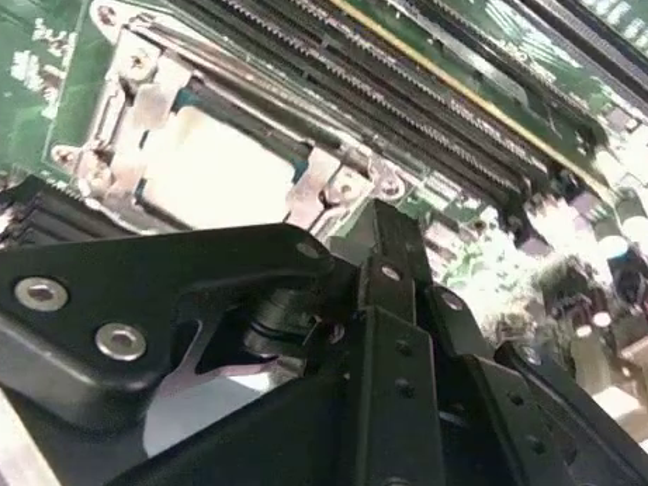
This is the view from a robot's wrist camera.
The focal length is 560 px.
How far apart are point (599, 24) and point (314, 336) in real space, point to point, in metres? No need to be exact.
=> 0.10 metres
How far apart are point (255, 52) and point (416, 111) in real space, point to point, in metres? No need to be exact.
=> 0.05 metres
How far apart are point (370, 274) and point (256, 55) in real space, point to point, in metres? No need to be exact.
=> 0.07 metres
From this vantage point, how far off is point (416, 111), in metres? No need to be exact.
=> 0.16 metres
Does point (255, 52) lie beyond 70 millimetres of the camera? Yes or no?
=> Yes
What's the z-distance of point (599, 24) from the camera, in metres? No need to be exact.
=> 0.13 metres
